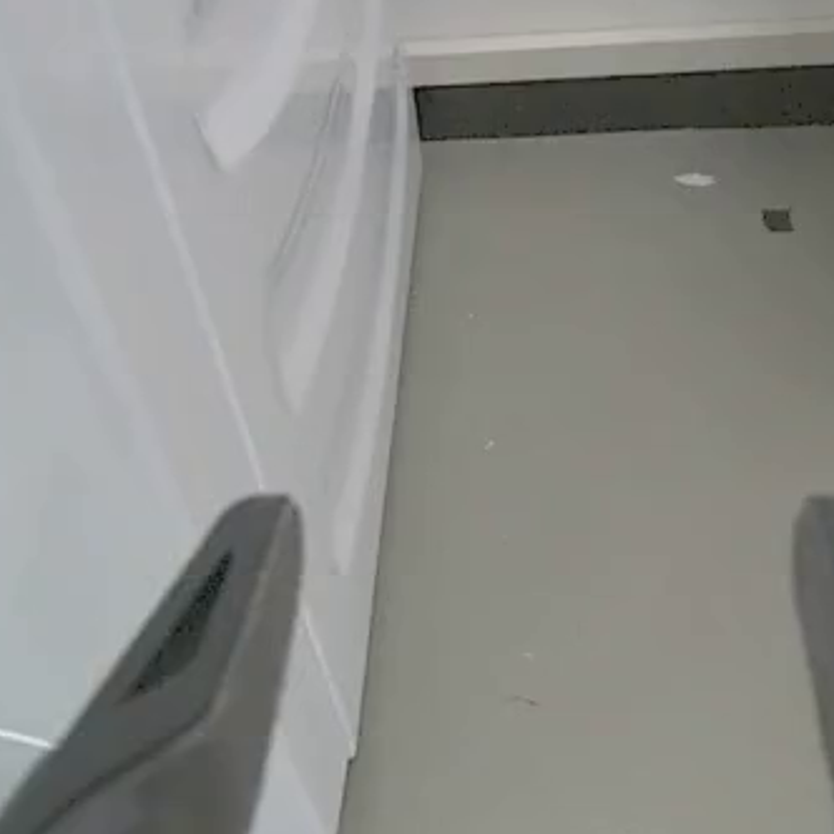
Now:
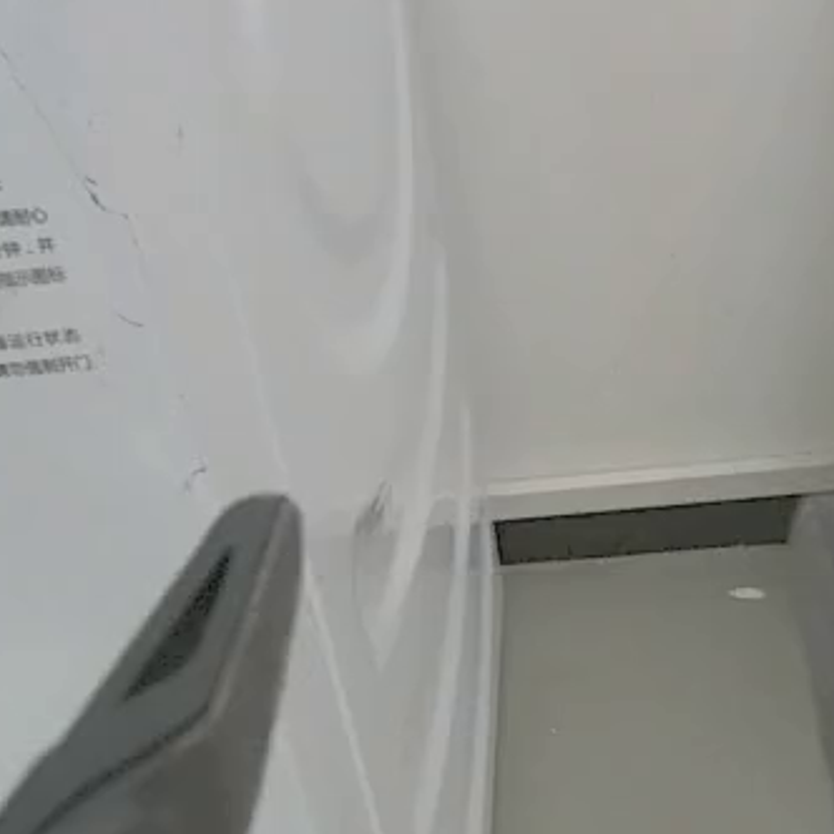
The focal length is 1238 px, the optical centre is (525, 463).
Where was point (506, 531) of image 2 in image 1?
[425, 100]
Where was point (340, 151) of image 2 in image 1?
out of view
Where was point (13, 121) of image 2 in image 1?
out of view
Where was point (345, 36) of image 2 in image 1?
out of view
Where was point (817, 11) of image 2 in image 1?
out of view
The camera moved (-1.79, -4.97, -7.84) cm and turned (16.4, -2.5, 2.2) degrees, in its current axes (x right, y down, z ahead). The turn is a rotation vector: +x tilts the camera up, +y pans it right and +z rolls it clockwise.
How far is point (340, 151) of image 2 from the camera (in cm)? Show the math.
Same point in image 1: out of view, so can't triangulate
Depth by eye ≈ 47.3 cm
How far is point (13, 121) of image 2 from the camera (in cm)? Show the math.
Same point in image 1: out of view, so can't triangulate
Depth by eye ≈ 23.9 cm
